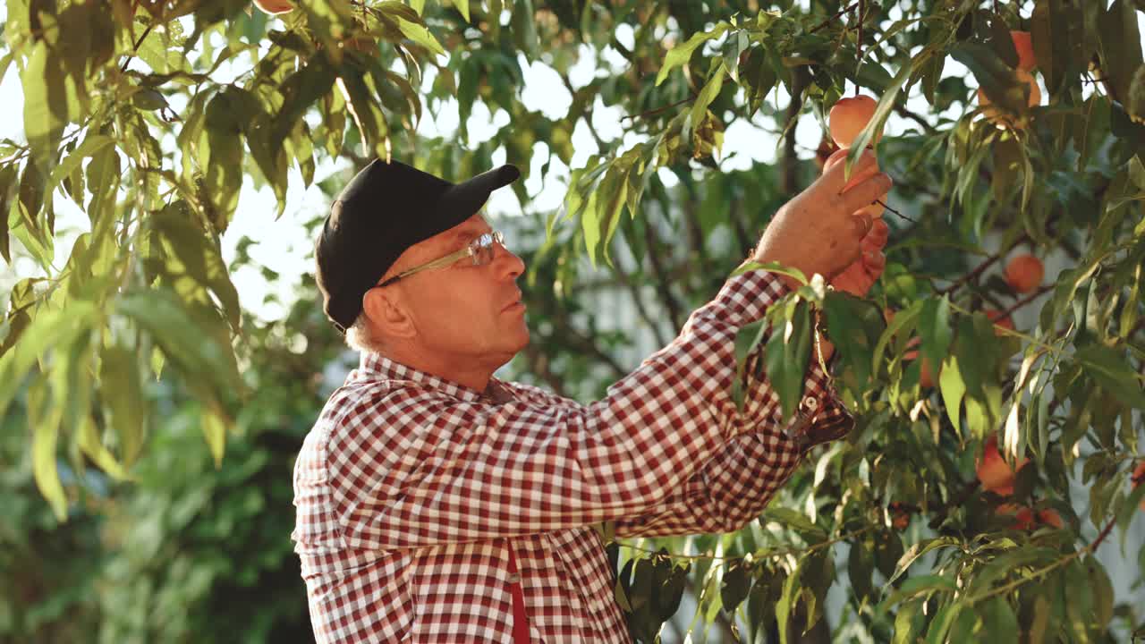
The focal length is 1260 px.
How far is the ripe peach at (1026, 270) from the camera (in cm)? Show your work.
Opposite edges: (1003, 272), (1044, 272)
True size ≈ 7.4 cm
Size in the image = 1044 − 1003 = 41 px
Depth = focal length × true size / size in the image = 1260 × 7.4 / 41 = 227.4 cm
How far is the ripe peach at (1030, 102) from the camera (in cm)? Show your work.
Opposite edges: (982, 114), (1039, 85)
True size ≈ 6.0 cm
Size in the image = √((1039 − 982)² + (114 − 85)²) = 64 px
Depth = focal length × true size / size in the image = 1260 × 6.0 / 64 = 118.1 cm
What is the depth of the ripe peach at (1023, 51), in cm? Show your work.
Opposite edges: (1020, 30), (1028, 71)
True size ≈ 4.0 cm
Size in the image = √((1028 − 1020)² + (71 − 30)²) = 42 px
Depth = focal length × true size / size in the image = 1260 × 4.0 / 42 = 120.0 cm
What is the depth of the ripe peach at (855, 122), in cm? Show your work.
Opposite edges: (870, 96), (833, 142)
True size ≈ 5.7 cm
Size in the image = √((870 − 833)² + (142 − 96)²) = 59 px
Depth = focal length × true size / size in the image = 1260 × 5.7 / 59 = 121.7 cm
